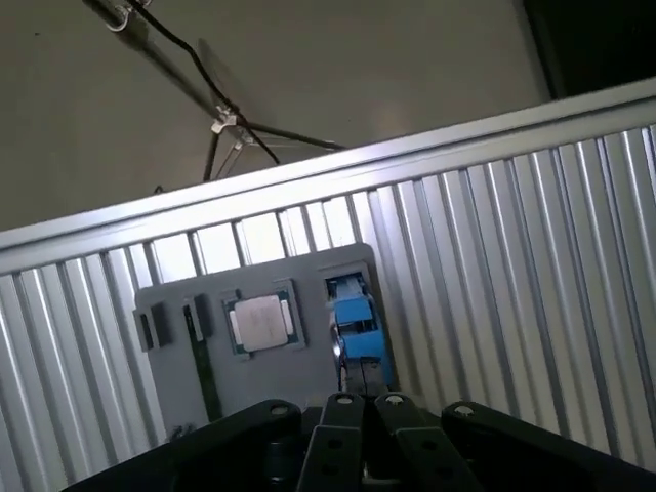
pixel column 488, row 106 compared to the small square silver chip at column 261, row 323, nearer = The small square silver chip at column 261, row 323
pixel column 123, row 195 depth value = 46.1 inches
pixel column 29, row 62 → the small square silver chip at column 261, row 323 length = 52.5 inches
pixel column 309, row 356 z-depth = 13.6 inches
depth reading for pixel column 242, row 52 = 45.6 inches
larger camera distance pixel column 433, row 97 or pixel column 329, row 246 = Pixel column 433, row 97
